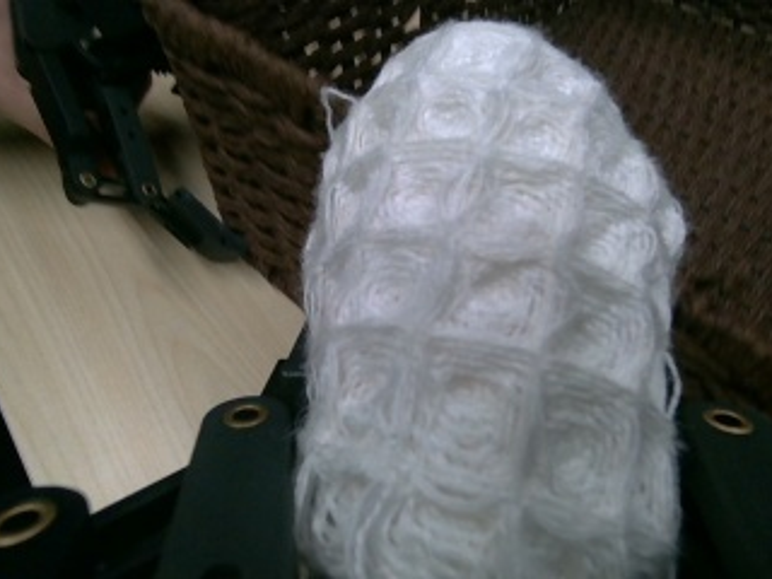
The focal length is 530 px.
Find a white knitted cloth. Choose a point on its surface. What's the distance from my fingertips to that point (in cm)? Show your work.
Where the fingertips would meet: pixel (443, 320), depth ≈ 11.2 cm
White knitted cloth: pixel (498, 240), depth ≈ 6.6 cm
Ahead = object depth − fingertip depth = 6.6 − 11.2 = -4.6 cm
Right of the fingertips ≈ 0.3 cm
Down from the fingertips ≈ -1.3 cm
Total distance = √(ahead² + right² + down²) = √((-4.6)² + 0.3² + (-1.3)²) = 4.8 cm
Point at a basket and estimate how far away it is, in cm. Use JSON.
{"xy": [758, 88], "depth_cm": 34.8}
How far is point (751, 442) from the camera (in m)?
0.07
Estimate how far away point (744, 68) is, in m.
0.36
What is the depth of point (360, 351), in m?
0.07
